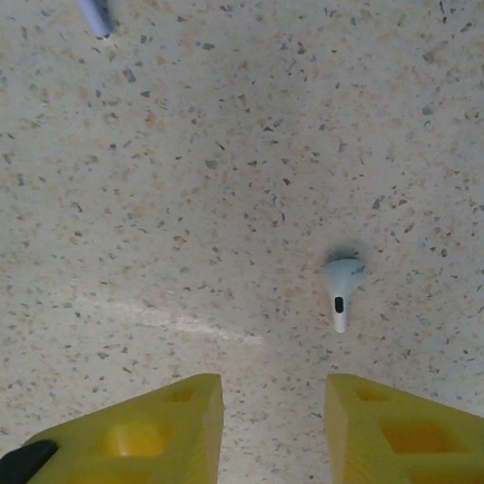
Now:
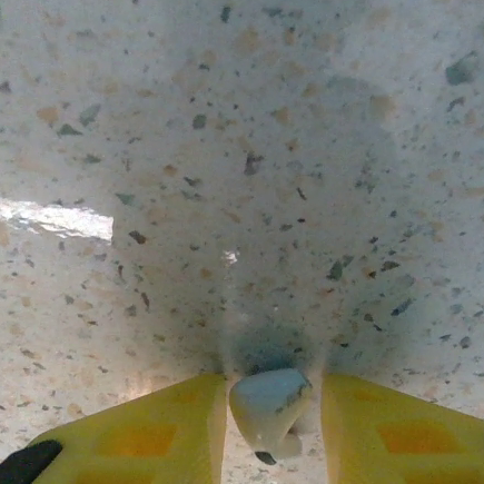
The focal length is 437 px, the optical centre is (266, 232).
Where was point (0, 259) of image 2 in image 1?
[220, 191]
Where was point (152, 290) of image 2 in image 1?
[288, 212]
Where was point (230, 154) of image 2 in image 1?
[333, 142]
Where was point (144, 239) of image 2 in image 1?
[289, 182]
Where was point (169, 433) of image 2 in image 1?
on the gripper
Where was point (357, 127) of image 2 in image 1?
[387, 131]
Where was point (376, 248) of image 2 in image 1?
[396, 191]
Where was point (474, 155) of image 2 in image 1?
[437, 145]
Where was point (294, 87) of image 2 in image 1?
[361, 114]
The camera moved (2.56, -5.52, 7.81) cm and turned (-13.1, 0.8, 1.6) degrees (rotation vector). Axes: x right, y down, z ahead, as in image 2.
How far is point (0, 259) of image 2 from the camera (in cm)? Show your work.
Match in image 1: (220, 191)
Lens distortion: small
Without the rotation = (220, 191) rotated by (13.1, -0.8, -1.6) degrees = (209, 87)
Parallax in x = 209 - 0 = 209 px
Pixels from centre = 209 - 266 = -57 px
Depth = (focal length * move right - pixels from centre * move ahead) / parallax = (437 * 2.56 - (-57) * 7.81) / 209 = (1118.72 - (-445.17)) / 209 = 1563.89 / 209 = 7.5 cm
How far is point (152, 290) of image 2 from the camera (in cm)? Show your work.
Match in image 1: (288, 212)
Lens distortion: small
Without the rotation = (288, 212) rotated by (13.1, -0.8, -1.6) degrees = (281, 108)
Parallax in y = 108 - 290 = -182 px
Pixels from centre = 108 - 232 = -124 px
Depth = (focal length * move down - pixels from centre * move ahead) / parallax = (437 * (-5.52) - (-124) * 7.81) / (-182) = (-2412.24 - (-968.44)) / (-182) = -1443.8 / (-182) = 7.9 cm
